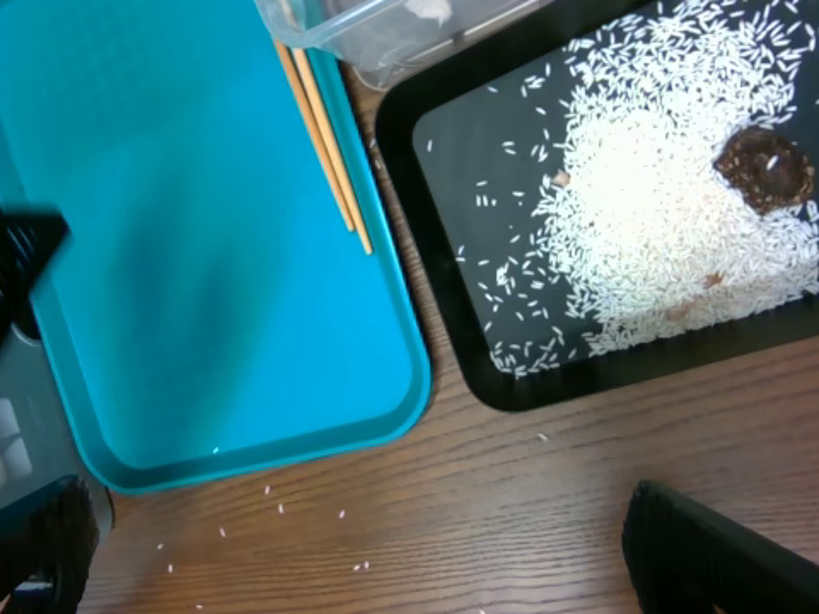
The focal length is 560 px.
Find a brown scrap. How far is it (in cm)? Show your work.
Location: (766, 166)
Endpoints: (732, 136), (798, 202)
Size in pixels = √((798 − 732)² + (202 − 136)²) = 93 px
Real size ≈ 4.4 cm
Depth = focal length × real size ÷ size in pixels = 560 × 4.4 ÷ 93 = 26.5 cm
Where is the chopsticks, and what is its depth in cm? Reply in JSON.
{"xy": [325, 145], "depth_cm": 34.2}
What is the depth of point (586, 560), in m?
0.33
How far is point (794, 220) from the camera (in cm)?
26.7
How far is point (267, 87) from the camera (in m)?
0.36
